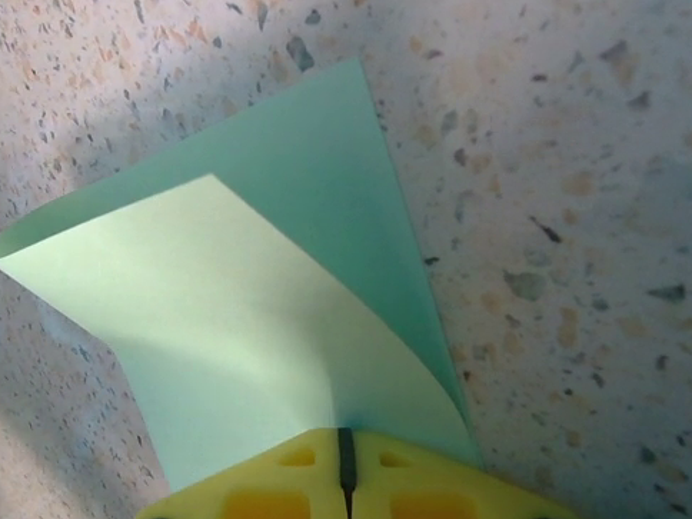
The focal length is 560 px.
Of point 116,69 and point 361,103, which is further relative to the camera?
point 116,69

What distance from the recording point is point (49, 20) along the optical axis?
4.28 inches

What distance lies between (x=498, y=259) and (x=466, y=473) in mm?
30

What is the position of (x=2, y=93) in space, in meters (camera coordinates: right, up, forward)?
(-0.084, 0.041, 0.135)

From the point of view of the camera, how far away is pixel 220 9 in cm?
7.8

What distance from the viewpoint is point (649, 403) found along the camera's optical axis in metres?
0.059

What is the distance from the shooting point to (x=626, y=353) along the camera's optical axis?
0.059 metres

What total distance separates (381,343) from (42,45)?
95 mm

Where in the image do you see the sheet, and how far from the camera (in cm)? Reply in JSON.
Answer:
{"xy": [243, 318], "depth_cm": 9.6}

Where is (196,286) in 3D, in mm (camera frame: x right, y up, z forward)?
(-27, -5, 100)

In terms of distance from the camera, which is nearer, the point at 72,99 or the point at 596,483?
the point at 596,483

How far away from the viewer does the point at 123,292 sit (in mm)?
114

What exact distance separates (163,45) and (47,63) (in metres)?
0.043

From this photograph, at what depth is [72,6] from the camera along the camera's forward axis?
10.2 cm

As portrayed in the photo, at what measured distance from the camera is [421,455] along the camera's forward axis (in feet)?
0.260

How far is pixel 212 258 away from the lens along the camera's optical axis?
0.094m

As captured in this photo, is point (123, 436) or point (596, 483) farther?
point (123, 436)

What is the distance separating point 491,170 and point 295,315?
0.040 m
